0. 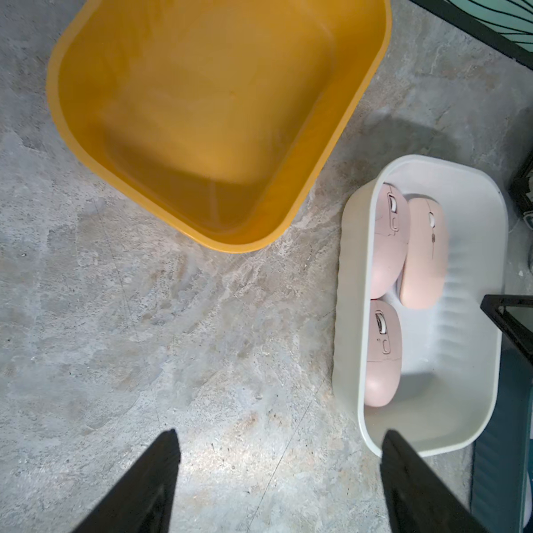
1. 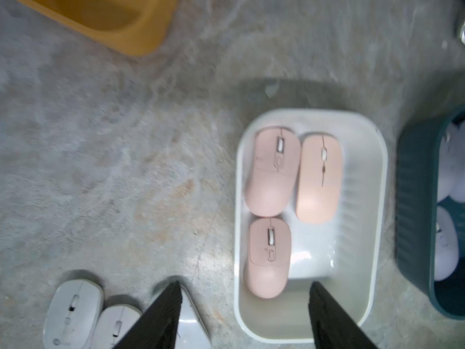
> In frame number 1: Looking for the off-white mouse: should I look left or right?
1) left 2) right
1
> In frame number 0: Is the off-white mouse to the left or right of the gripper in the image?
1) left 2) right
2
